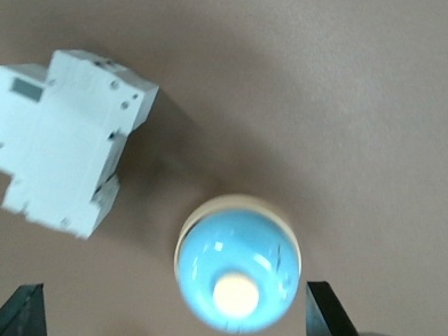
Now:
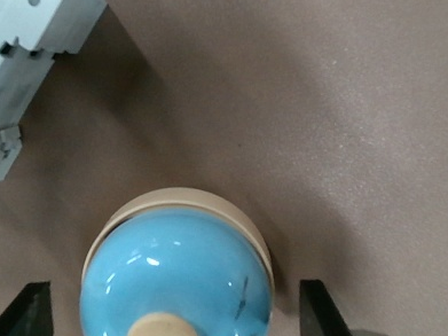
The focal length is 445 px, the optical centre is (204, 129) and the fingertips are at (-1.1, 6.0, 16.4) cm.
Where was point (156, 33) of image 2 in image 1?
[192, 97]
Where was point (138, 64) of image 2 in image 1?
[182, 119]
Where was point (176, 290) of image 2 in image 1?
[237, 260]
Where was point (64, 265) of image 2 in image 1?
[160, 259]
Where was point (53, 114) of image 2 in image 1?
[135, 161]
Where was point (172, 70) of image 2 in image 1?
[206, 119]
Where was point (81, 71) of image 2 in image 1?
[148, 130]
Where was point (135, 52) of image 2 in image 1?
[179, 110]
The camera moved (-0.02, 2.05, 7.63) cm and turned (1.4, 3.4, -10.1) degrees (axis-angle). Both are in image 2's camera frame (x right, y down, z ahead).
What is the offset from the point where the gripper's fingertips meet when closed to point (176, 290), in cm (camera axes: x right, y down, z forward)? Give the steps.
Same point in image 1: (237, 260)
Lens distortion: small
Without the rotation = (237, 260) rotated by (-1.4, -3.4, 10.1) degrees = (186, 273)
Parallax in y = 273 - 290 = -17 px
Pixels from centre = 273 - 129 = 144 px
Depth = (focal length · move down - pixels from centre · move ahead) / parallax = (445 · 2.05 - 144 · 7.63) / (-17) = (912.25 - 1098.72) / (-17) = -186.47 / (-17) = 11.0 cm
Right of the camera = (x - centre x) · depth / focal length = (176 - 204) · 11.0 / 445 = -0.7 cm
Down from the camera = (y - centre y) · depth / focal length = (290 - 129) · 11.0 / 445 = 4.0 cm
From the fingertips = (right, down, depth) - fingertips = (-0.7, 4.0, 11.0) - (-1.1, 6.0, 16.4) = (0.4, -2.0, -5.4) cm
If I closed now, would that point be between the fingertips? no
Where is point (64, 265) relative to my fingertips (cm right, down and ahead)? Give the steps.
Same point in image 1: (160, 259)
Lens distortion: small
Without the rotation = (160, 259) rotated by (-1.4, -3.4, 10.1) degrees = (109, 260)
Parallax in x = 109 - 64 = 45 px
Pixels from centre = 109 - 204 = -95 px
Depth = (focal length · move right - pixels from centre · move ahead) / parallax = (445 · (-0.02) - (-95) · 7.63) / 45 = (-8.9 - (-724.85)) / 45 = 715.95 / 45 = 15.9 cm
Right of the camera = (x - centre x) · depth / focal length = (64 - 204) · 15.9 / 445 = -5.0 cm
Down from the camera = (y - centre y) · depth / focal length = (265 - 129) · 15.9 / 445 = 4.9 cm
From the fingertips = (right, down, depth) - fingertips = (-5.0, 4.9, 15.9) - (-1.1, 6.0, 16.4) = (-3.9, -1.1, -0.5) cm
If I closed now, would that point be between the fingertips? maybe
